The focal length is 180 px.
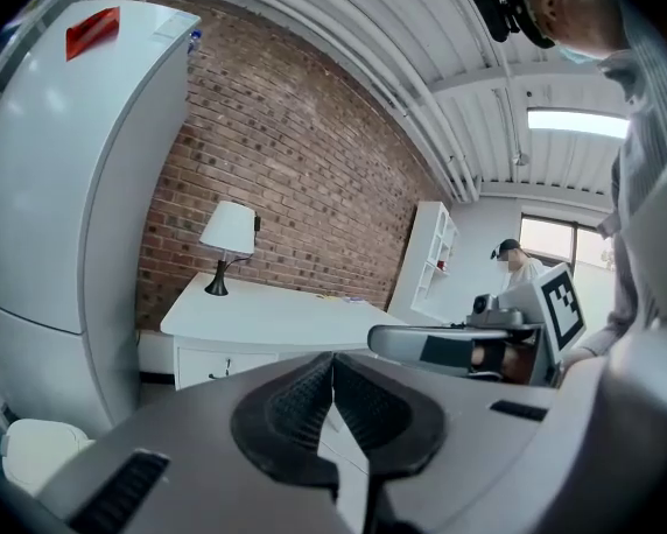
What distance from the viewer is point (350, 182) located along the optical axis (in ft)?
4.26

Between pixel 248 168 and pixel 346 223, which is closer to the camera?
pixel 248 168

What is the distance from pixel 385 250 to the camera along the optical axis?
1737 millimetres

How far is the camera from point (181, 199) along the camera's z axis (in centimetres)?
69.0

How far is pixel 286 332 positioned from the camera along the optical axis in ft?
1.81

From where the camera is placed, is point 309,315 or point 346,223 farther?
point 346,223

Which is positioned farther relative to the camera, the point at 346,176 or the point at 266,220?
the point at 346,176

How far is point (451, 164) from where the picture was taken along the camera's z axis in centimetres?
176.2

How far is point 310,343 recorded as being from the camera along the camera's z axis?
544 millimetres

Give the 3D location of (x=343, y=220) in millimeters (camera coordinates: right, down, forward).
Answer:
(77, -358, 1337)

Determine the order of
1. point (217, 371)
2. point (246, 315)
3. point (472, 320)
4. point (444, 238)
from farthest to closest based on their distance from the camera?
1. point (444, 238)
2. point (246, 315)
3. point (217, 371)
4. point (472, 320)

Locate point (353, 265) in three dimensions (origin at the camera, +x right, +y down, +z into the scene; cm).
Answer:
(17.6, -1.5, 151.2)

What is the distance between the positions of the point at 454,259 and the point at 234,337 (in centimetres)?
303.4

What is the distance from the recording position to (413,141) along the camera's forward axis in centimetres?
169.7

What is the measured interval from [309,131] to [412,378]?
135.6 cm

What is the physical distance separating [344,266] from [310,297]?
1.546 feet

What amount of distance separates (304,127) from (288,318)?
1170mm

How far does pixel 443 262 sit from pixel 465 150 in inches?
63.91

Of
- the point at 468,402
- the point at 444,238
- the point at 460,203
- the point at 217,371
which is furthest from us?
the point at 460,203

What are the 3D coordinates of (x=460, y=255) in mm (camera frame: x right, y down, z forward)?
(2001, -171, 2448)

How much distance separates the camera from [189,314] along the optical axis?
1.414 ft

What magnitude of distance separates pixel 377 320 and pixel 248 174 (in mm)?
1145

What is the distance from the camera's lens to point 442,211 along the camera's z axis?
1712 mm
